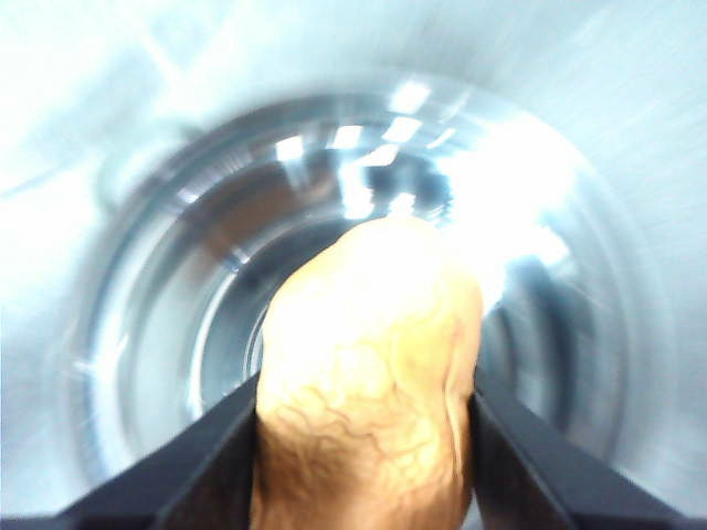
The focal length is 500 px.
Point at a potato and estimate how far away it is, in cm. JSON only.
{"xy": [371, 326], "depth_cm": 9.3}
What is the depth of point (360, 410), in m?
0.088
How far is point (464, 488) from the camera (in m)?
0.096
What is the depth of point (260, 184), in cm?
29.9
